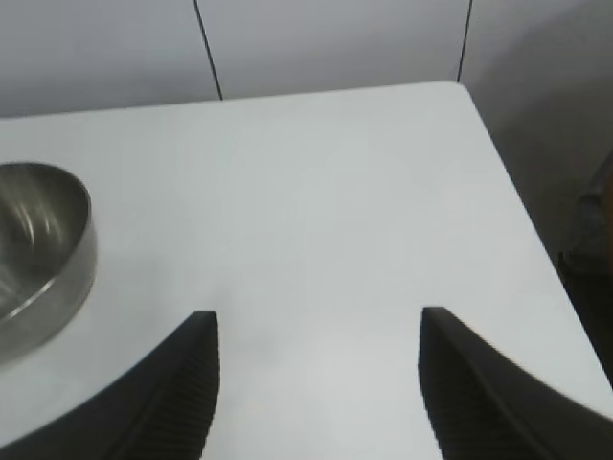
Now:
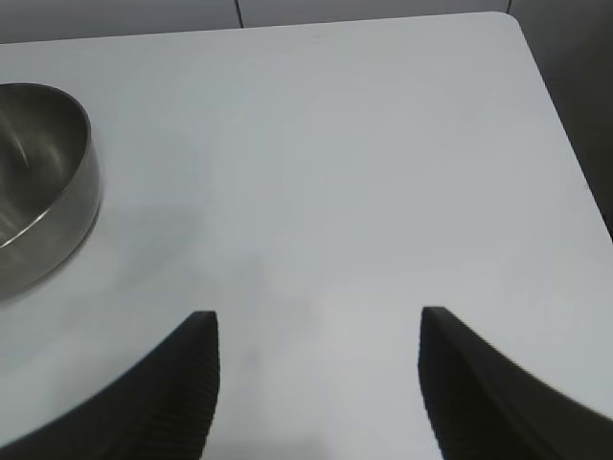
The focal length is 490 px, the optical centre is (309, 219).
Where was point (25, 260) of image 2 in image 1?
[30, 325]
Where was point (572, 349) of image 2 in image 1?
hidden
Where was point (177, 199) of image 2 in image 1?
[167, 262]
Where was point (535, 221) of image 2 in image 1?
[489, 272]
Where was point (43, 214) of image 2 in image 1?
[49, 283]
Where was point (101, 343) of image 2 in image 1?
hidden
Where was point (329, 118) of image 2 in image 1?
[304, 182]
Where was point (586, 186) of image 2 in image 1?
[532, 239]
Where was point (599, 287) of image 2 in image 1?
[546, 330]
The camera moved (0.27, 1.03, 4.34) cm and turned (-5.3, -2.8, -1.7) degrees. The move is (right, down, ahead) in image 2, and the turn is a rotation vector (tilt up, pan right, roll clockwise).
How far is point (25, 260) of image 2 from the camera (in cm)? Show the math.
Match in image 1: (30, 325)
Lens distortion: small
Without the rotation = (30, 325) rotated by (5.3, 2.8, 1.7) degrees = (62, 269)
Parallax in x = 62 - 25 = 37 px
Pixels from centre = 62 - 309 = -247 px
Depth = (focal length * move right - pixels from centre * move ahead) / parallax = (490 * 0.27 - (-247) * 4.34) / 37 = (132.3 - (-1071.98)) / 37 = 1204.28 / 37 = 32.5 cm
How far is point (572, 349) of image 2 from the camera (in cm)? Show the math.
Match in image 1: hidden, so can't triangulate
Depth by eye ≈ 31.2 cm
